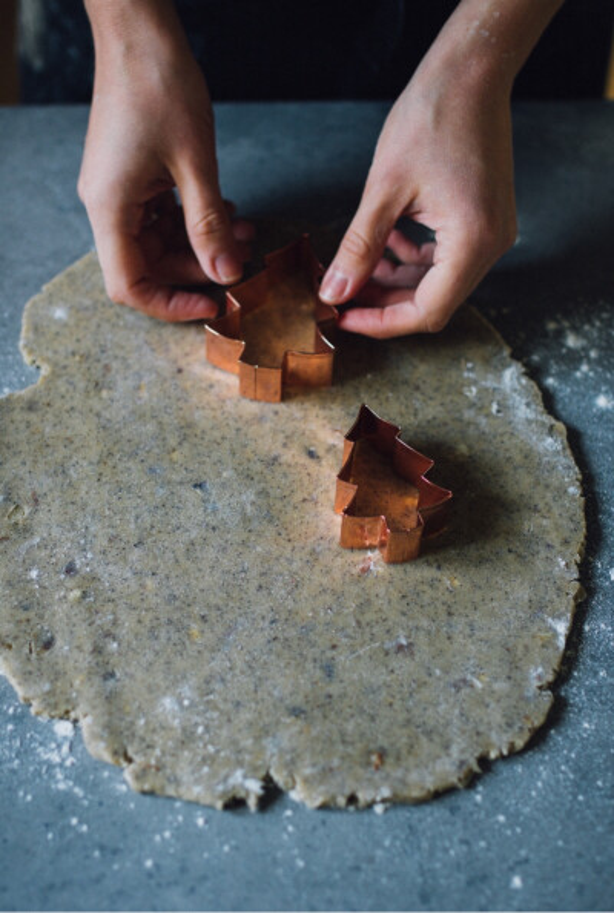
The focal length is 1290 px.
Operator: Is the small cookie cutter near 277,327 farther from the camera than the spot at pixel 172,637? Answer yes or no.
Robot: yes
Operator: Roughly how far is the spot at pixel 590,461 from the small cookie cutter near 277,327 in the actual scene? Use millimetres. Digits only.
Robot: 163
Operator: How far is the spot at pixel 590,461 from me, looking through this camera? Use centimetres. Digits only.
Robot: 59.9
